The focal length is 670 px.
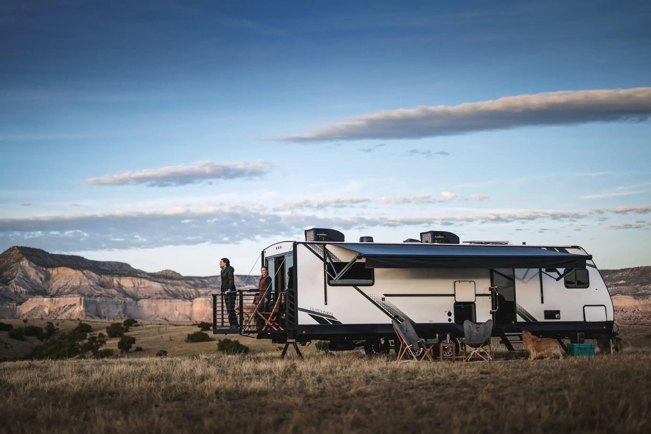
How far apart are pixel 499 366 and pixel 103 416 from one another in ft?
21.5

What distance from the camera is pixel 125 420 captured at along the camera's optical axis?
7.31 metres

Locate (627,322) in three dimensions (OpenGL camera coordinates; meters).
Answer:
(17.37, -6.09, -38.56)

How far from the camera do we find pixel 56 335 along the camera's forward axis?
47.2 m

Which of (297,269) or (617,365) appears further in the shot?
(297,269)

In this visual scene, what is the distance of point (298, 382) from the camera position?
959cm

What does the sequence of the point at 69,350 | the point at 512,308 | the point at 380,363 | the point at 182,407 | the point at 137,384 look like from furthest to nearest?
1. the point at 69,350
2. the point at 512,308
3. the point at 380,363
4. the point at 137,384
5. the point at 182,407

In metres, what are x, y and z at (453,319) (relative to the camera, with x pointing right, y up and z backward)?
(2.83, -2.26, -14.77)

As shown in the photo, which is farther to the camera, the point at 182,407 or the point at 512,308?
the point at 512,308

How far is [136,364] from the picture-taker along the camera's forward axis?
14242 millimetres

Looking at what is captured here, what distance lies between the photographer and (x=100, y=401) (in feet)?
28.6

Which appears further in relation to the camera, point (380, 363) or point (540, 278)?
point (540, 278)

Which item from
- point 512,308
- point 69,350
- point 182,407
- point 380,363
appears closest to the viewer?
point 182,407

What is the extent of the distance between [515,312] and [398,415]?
8834 millimetres

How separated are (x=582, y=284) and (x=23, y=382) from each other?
1194cm

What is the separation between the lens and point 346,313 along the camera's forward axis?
14.0 m

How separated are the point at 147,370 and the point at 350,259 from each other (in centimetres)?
468

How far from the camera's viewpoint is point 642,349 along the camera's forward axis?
15758 millimetres

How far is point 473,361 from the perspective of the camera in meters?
12.9

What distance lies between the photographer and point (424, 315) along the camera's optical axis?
14531 millimetres

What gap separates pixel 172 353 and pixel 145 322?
3386 centimetres

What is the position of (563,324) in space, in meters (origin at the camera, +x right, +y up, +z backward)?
(5.44, -2.45, -15.29)

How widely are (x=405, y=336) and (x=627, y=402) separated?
6.43 m
